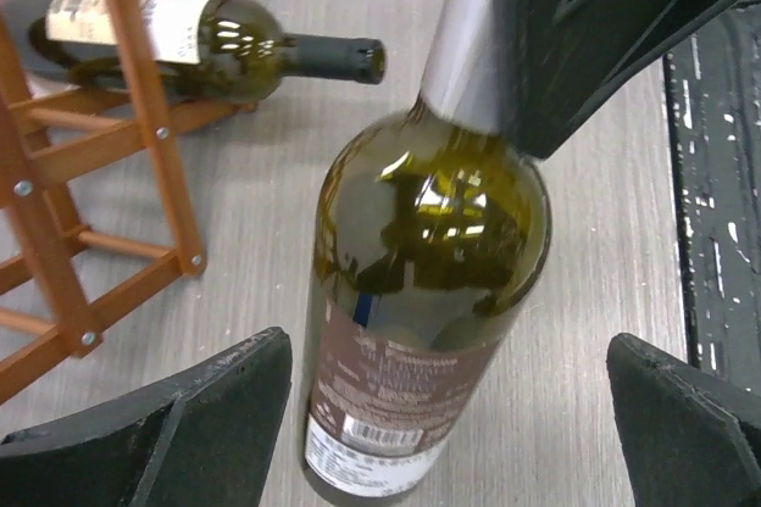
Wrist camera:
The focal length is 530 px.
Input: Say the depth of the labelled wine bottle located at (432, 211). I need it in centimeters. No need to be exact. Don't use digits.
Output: fourteen centimetres
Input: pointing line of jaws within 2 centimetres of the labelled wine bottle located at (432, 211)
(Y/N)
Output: N
